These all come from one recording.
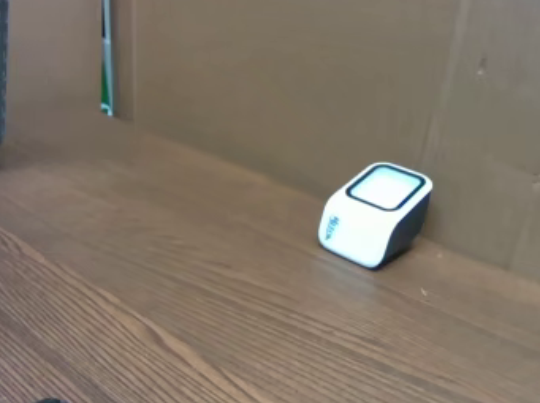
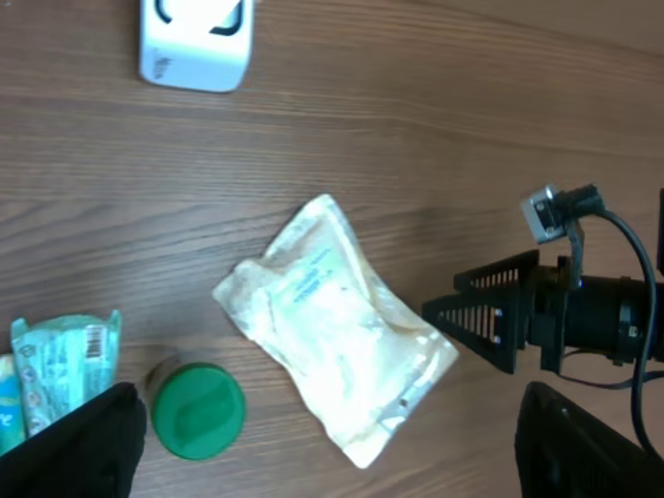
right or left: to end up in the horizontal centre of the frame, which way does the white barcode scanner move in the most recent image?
Right
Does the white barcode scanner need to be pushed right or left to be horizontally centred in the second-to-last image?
Left
